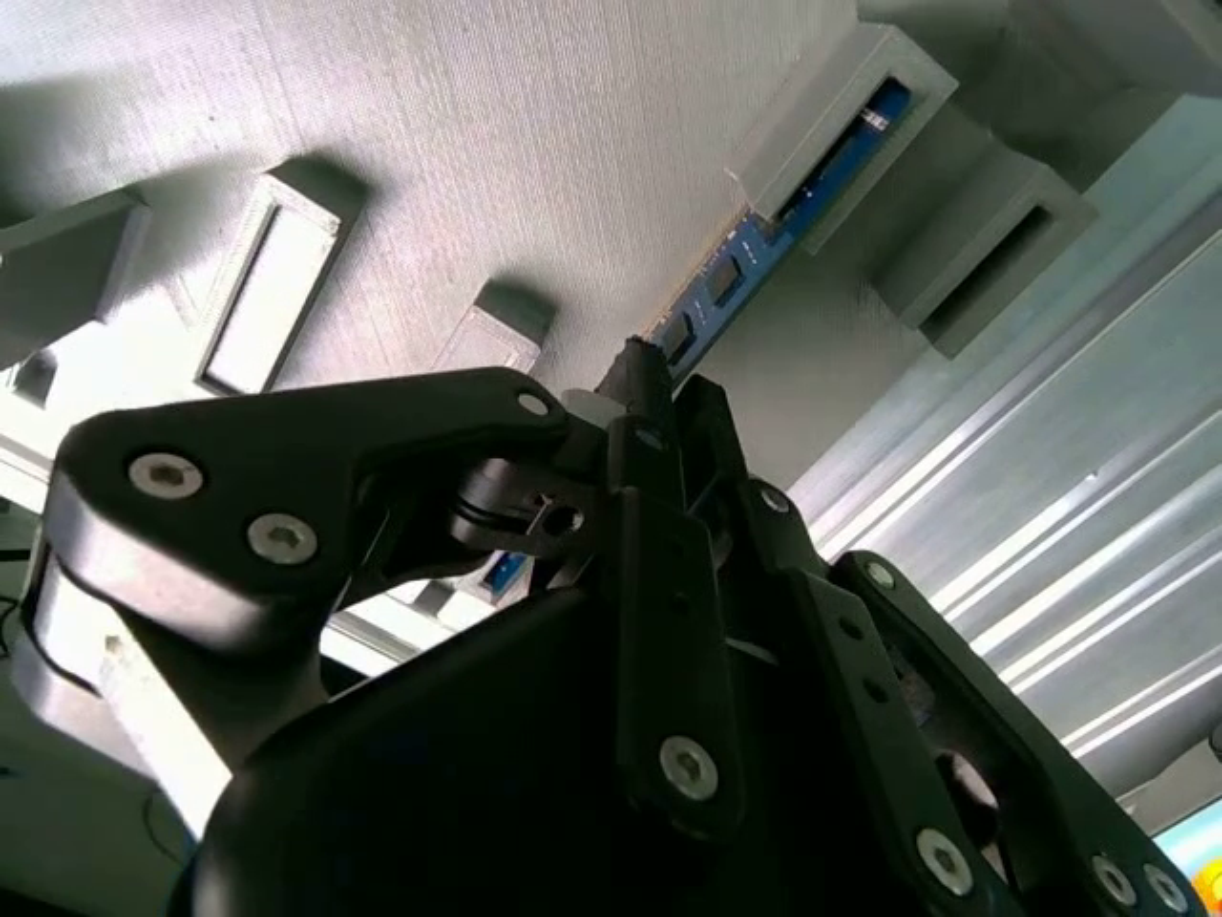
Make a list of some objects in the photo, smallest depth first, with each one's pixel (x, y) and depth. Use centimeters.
1. gray plastic slot holder: [825, 92]; 13.1 cm
2. gray plastic slot holder: [1012, 214]; 13.1 cm
3. gray plastic slot holder: [63, 270]; 14.9 cm
4. gray plastic slot holder: [300, 214]; 15.0 cm

